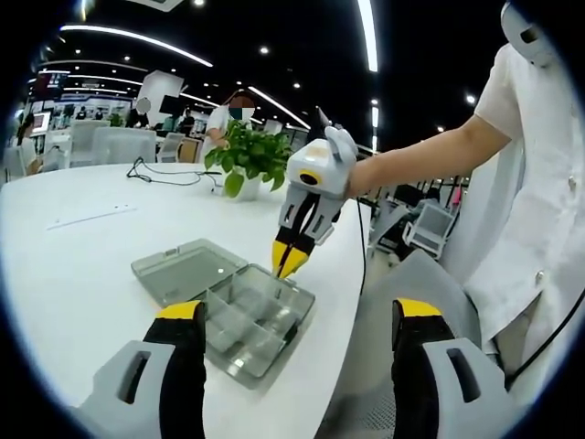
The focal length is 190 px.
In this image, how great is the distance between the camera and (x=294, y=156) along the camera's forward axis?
213mm

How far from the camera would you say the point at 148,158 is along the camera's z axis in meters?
0.871

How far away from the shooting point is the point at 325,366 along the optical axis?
0.194 metres

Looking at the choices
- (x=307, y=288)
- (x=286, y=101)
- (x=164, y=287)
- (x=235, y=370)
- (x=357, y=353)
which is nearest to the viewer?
(x=235, y=370)

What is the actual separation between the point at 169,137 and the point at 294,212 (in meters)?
2.800

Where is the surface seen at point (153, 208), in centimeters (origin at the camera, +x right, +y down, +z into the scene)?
(-39.7, -2.8, 42.5)

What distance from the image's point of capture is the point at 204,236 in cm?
40.2

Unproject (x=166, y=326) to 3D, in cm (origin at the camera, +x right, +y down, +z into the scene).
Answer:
(-6.2, 5.2, 6.5)

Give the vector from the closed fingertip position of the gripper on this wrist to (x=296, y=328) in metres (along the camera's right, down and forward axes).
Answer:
(-0.004, 0.078, 0.094)

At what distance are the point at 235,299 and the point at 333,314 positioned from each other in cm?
16.6

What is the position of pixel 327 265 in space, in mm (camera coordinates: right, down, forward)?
(76, 117, 461)

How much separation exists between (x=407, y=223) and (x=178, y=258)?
265.1cm

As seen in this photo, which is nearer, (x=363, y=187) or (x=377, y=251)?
(x=363, y=187)

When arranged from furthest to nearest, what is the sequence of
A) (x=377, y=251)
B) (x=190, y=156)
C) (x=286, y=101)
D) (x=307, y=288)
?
(x=286, y=101) > (x=190, y=156) > (x=377, y=251) > (x=307, y=288)

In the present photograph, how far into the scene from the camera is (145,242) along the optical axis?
29.2cm

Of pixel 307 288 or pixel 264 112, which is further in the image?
pixel 264 112

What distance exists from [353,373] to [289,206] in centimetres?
25.8

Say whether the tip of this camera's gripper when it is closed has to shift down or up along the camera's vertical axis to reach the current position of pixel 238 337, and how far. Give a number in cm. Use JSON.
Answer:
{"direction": "down", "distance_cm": 9.4}

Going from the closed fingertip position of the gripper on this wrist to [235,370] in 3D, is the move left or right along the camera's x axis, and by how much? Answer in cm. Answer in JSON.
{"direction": "left", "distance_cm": 7.2}

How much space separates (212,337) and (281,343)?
9.3 centimetres

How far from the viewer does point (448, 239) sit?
2.125 m

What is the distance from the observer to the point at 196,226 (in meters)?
0.428

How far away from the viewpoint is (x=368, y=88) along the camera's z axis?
3103mm

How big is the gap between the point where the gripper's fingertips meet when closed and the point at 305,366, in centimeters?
14.8

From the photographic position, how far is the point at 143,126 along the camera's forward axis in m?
2.551

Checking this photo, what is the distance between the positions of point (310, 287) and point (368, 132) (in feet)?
18.736

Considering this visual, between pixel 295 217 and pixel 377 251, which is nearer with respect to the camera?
pixel 295 217
